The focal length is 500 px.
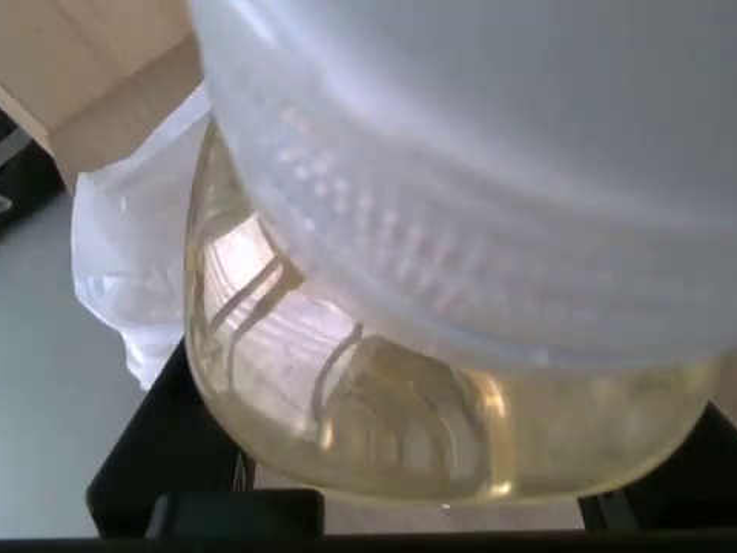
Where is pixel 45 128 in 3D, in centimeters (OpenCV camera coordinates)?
(-44.5, -20.4, 67.0)

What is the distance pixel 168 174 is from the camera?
1.402 ft

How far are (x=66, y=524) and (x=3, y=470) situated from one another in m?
0.263

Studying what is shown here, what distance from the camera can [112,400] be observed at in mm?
1298

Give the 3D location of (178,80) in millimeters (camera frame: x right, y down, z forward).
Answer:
(-256, -265, 666)

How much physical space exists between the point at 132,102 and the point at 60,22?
0.390 ft

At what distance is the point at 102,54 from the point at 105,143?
13.0 centimetres

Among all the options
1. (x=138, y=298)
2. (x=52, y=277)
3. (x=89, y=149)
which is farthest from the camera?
(x=52, y=277)

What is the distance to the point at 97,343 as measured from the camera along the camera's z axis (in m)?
1.395

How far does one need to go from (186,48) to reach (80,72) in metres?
0.144

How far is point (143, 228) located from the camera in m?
0.417

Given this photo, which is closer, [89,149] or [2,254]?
[89,149]

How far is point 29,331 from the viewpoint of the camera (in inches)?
57.59

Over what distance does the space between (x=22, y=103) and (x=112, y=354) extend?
893 mm

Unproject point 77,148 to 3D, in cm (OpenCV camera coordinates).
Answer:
(-38.2, -16.8, 64.1)

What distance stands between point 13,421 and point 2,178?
767 mm

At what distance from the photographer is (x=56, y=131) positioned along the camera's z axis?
0.676 metres

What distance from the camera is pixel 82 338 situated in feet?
4.640

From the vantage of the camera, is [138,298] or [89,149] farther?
[89,149]

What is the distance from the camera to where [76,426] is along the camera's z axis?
1277 millimetres

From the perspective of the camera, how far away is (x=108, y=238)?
1.256 feet

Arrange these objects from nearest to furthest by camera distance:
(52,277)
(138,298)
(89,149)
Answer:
(138,298)
(89,149)
(52,277)

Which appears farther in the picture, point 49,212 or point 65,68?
point 49,212
